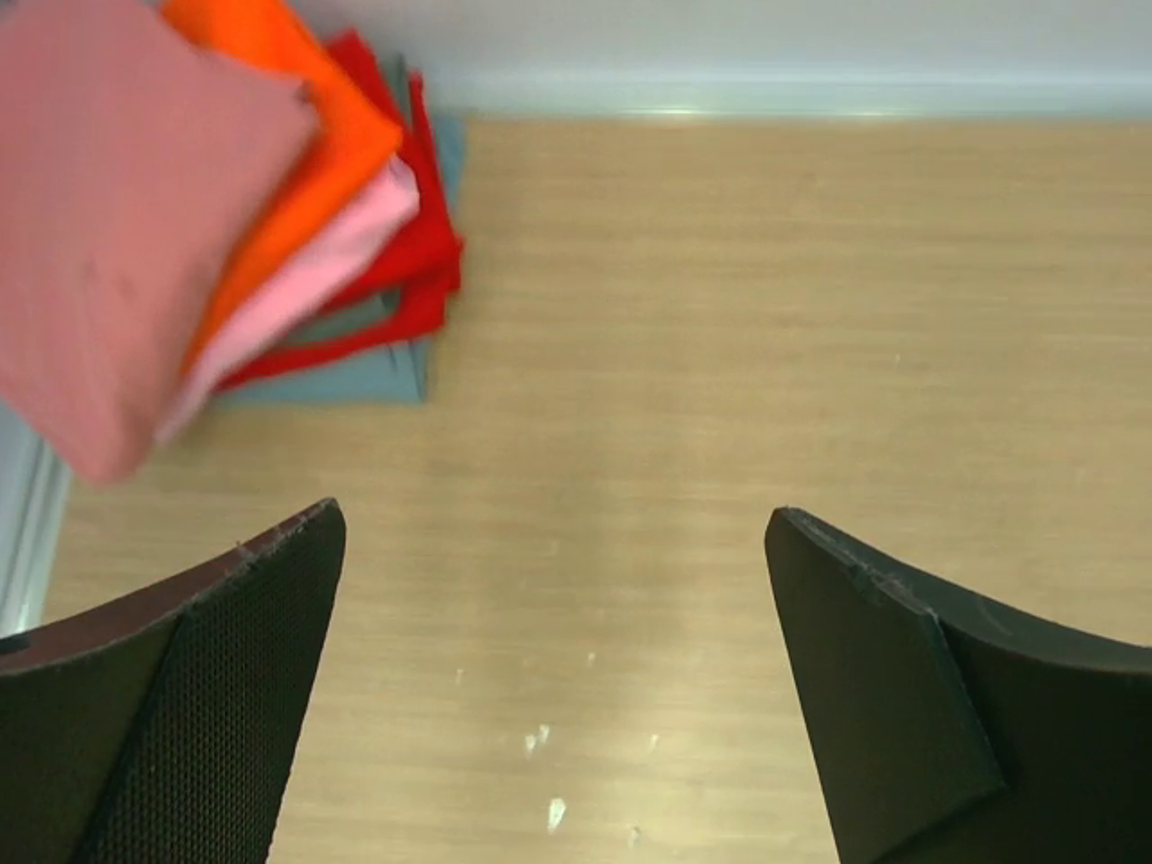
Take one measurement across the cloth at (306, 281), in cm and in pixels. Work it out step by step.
True size ≈ 19.5 cm
Edge pixels: (164, 421), (412, 178)
Size in pixels = √((412 − 164)² + (421 − 178)²) = 347 px
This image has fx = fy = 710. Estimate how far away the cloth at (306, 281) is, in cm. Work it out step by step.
Depth = focal length × true size / size in pixels = 710 × 19.5 / 347 = 39.9 cm
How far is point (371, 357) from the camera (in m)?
0.45
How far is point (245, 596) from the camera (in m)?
0.10
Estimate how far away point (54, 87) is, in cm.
36.9
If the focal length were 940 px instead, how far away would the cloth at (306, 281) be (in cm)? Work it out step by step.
Depth = focal length × true size / size in pixels = 940 × 19.5 / 347 = 52.8 cm
